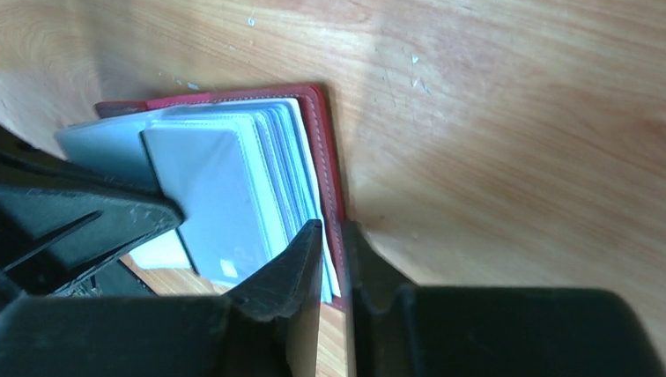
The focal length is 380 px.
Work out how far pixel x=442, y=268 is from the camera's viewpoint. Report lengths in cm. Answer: 13.7 centimetres
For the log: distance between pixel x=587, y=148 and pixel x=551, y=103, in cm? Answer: 1.4 centimetres
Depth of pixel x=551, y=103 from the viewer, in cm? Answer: 9.6 centimetres
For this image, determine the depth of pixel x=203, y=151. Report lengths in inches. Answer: 6.4 inches
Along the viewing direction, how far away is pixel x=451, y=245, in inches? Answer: 5.1 inches
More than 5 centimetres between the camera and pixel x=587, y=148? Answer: yep
